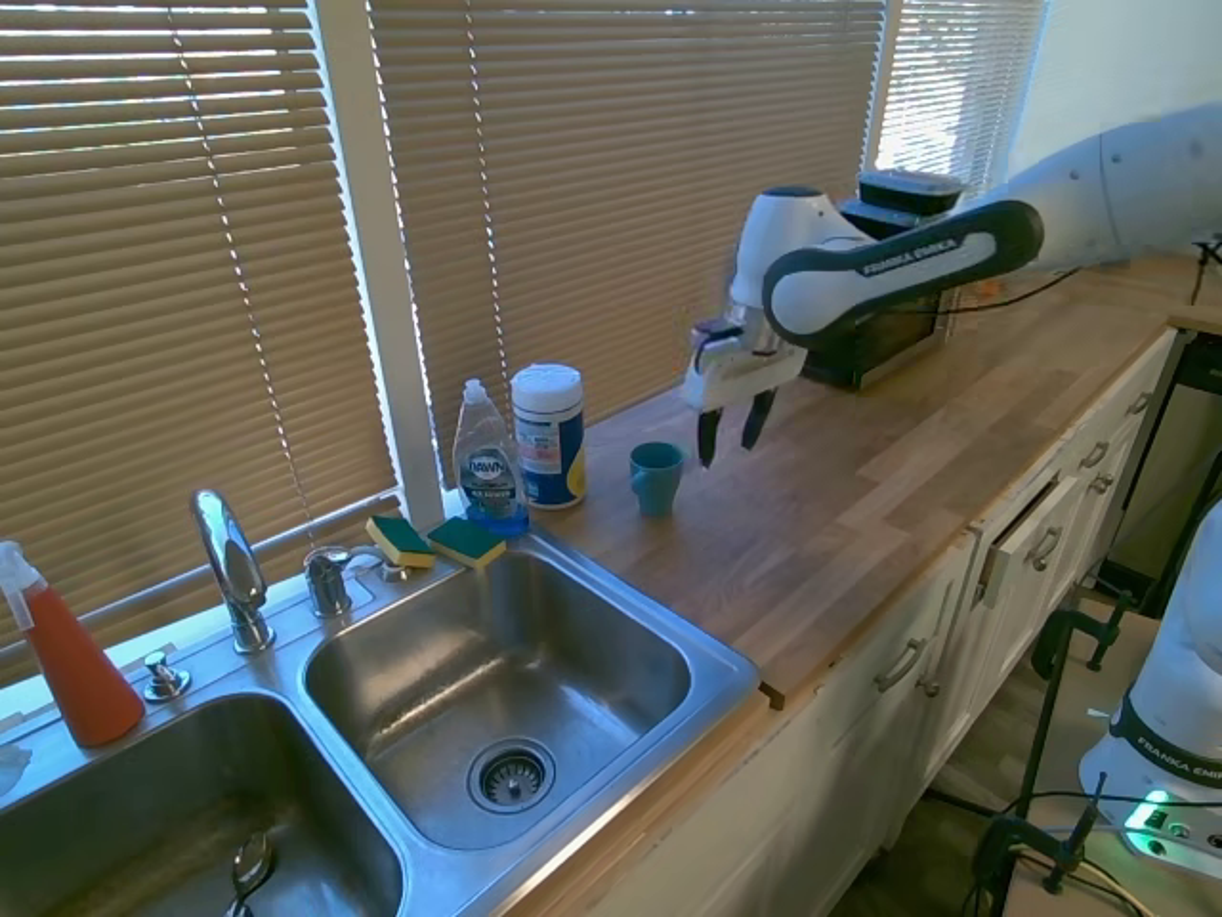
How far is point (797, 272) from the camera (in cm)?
75.3
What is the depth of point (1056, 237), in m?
0.660
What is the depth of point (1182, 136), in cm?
60.2
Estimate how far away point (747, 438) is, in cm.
105.6
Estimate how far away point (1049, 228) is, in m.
0.657
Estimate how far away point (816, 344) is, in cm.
78.3
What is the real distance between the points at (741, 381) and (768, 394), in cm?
8.5
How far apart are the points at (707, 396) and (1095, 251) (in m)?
0.407
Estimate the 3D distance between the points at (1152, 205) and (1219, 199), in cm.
4.4
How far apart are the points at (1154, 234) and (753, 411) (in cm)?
49.0
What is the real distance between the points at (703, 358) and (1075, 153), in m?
0.402
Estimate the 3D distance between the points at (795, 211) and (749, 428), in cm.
31.8
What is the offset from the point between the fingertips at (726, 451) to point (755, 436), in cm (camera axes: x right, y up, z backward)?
4.0, 2.1, -0.9
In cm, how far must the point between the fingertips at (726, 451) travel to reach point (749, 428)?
4.7
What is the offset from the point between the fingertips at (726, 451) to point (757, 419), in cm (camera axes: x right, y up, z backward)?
4.0, 4.4, 0.5
